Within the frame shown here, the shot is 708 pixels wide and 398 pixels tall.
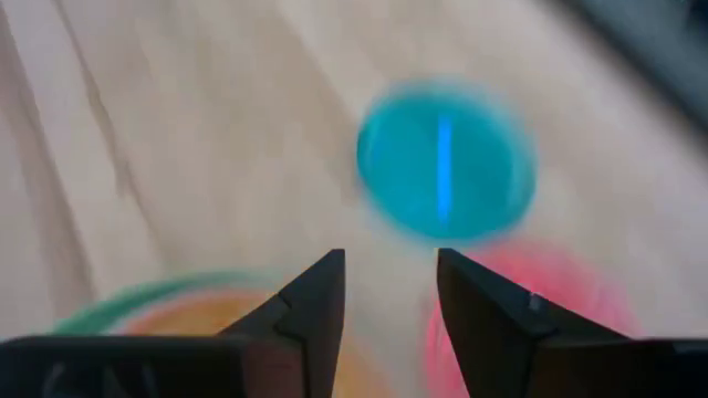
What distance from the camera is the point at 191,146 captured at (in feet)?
0.968

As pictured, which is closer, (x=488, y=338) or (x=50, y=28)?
(x=488, y=338)

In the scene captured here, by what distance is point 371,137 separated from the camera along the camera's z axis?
316 mm

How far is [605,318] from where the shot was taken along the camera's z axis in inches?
10.73

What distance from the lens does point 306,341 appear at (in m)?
0.059

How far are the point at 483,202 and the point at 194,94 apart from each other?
26.8cm

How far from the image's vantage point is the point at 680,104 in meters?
0.366

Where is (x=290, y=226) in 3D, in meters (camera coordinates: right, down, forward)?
(-0.050, 0.020, 0.279)

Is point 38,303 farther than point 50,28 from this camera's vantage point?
No

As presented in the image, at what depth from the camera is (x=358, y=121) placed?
0.323 meters

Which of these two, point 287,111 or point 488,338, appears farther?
point 287,111

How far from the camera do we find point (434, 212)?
29.4 centimetres

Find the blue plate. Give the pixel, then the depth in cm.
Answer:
[446, 160], 31.5 cm

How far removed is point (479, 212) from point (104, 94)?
333mm

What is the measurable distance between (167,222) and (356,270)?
147 mm

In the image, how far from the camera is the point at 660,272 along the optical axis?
29.4cm

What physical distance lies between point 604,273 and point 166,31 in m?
0.442

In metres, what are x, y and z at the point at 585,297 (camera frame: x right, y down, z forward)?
(0.177, 0.075, 0.274)
